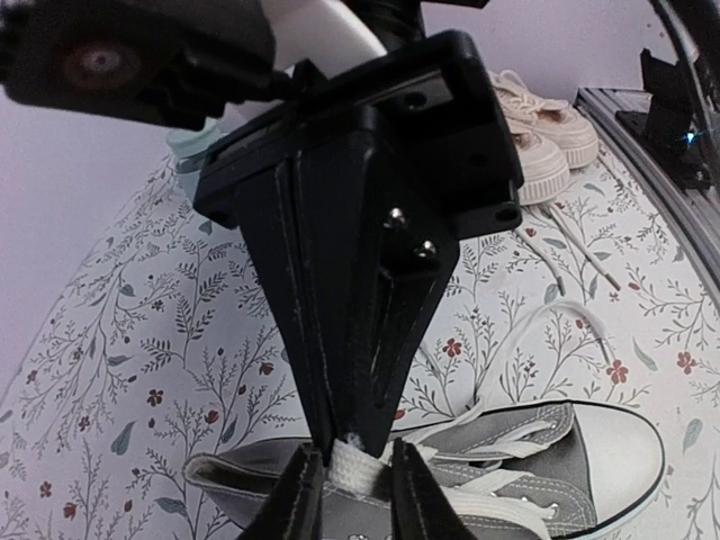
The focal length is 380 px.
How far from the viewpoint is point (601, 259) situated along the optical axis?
0.289 m

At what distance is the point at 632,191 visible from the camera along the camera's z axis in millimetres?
344

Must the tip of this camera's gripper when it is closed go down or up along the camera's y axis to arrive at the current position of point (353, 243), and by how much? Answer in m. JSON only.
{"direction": "up", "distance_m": 0.057}

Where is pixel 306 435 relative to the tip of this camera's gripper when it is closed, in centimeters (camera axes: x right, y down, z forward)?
(-3.3, 6.0, 13.9)

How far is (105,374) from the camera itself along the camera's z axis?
11.55 inches

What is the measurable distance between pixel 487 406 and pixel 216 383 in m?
0.198

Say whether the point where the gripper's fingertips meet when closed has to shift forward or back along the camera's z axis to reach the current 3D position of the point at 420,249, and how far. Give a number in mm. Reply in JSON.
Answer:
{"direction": "forward", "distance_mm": 20}

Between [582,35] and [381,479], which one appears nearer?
[381,479]

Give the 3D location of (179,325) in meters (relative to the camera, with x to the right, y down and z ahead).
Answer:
(-0.162, 0.056, 0.322)

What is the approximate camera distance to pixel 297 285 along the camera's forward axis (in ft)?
0.304

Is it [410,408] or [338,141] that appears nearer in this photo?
[338,141]

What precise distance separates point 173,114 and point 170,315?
0.309 meters

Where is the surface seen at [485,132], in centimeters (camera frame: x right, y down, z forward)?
(3.5, -3.6, 9.5)

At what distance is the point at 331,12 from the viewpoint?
8.1 cm

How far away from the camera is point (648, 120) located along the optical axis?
1.268 ft

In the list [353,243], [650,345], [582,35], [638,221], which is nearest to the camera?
[353,243]

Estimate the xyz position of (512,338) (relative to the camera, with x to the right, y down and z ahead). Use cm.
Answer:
(11.2, 5.2, 25.6)

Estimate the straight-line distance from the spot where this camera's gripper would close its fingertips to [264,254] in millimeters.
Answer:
60

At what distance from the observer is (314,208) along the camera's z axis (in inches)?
3.61

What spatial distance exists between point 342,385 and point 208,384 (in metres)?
0.226

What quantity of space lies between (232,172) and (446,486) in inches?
5.87

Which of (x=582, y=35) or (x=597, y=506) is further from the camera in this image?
(x=582, y=35)

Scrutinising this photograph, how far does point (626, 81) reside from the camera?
1.767 feet

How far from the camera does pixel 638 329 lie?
23.5 cm

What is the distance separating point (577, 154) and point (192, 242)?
1.446 feet

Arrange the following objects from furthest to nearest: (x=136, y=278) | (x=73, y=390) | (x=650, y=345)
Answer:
(x=136, y=278)
(x=73, y=390)
(x=650, y=345)

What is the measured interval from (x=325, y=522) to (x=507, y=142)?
170 millimetres
